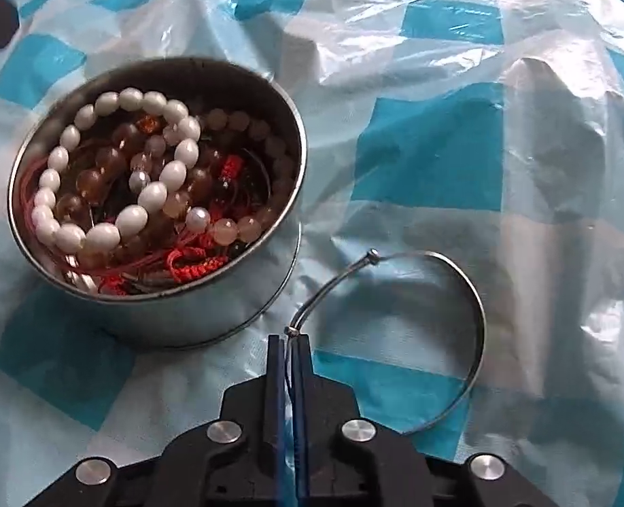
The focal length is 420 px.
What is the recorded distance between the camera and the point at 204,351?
0.13 m

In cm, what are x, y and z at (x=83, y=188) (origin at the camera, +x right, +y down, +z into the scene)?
(-7.7, -2.2, 12.5)

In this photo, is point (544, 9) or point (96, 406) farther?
point (544, 9)

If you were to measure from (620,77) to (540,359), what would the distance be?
14.0cm

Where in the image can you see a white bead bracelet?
(119, 221)

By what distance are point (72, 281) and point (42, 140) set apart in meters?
0.06

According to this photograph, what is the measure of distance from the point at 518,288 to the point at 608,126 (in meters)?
0.08

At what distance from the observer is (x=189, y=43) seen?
0.643 ft

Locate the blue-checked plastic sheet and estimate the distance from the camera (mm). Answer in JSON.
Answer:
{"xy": [519, 119], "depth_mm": 136}

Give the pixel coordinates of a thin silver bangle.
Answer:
(469,316)

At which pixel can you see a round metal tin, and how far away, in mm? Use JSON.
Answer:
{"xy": [174, 302], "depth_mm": 103}

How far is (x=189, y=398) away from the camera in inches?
4.77

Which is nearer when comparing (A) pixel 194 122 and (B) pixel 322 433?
(B) pixel 322 433

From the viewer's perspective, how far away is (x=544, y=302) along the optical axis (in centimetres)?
11.0

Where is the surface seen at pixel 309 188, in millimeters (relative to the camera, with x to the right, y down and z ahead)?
(-1, -24, 156)

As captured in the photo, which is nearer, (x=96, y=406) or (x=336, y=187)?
(x=96, y=406)

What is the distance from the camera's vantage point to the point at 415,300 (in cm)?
13.0

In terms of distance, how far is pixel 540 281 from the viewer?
113mm

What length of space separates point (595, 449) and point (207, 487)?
0.10 metres

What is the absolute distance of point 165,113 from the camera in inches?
5.27

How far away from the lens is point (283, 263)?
131 mm
